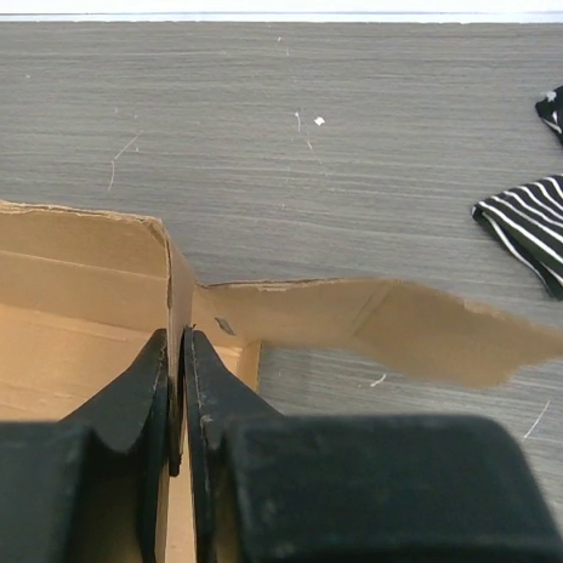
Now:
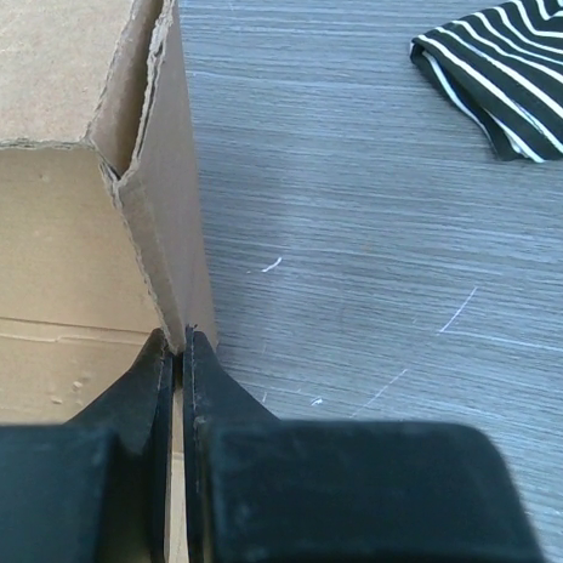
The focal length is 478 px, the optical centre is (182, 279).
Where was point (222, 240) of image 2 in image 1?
[335, 359]
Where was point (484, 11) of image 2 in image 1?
[527, 185]
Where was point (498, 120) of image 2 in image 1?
[551, 271]
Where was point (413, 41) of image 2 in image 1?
[475, 206]
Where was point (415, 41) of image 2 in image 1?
[476, 206]
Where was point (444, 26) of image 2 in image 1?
[498, 195]
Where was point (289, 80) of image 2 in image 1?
[378, 231]
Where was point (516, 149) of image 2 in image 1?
out of view
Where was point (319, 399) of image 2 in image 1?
hidden
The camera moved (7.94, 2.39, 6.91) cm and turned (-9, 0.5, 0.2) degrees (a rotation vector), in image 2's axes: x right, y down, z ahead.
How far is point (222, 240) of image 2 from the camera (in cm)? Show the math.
Same point in image 1: (335, 359)
Lens distortion: small
With the camera's turn undone = (335, 359) rotated by (9, -0.5, -0.2) degrees = (329, 283)
Shift in x = 329 - 222 = 107 px
Pixels from centre = 329 - 182 = 147 px
Depth = (focal length * move right - pixels from centre * move ahead) / shift = (478 * 7.94 - 147 * 6.91) / 107 = (3795.32 - 1015.77) / 107 = 2779.55 / 107 = 26.0 cm
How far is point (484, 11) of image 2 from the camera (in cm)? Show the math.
Same point in image 1: (527, 185)
Lens distortion: small
With the camera's turn undone = (527, 185) rotated by (9, -0.5, -0.2) degrees = (536, 103)
Shift in y = 103 - 11 = 92 px
Pixels from centre = 103 - 279 = -176 px
Depth = (focal length * move down - pixels from centre * move ahead) / shift = (478 * 2.39 - (-176) * 6.91) / 92 = (1142.42 - (-1216.16)) / 92 = 2358.58 / 92 = 25.6 cm
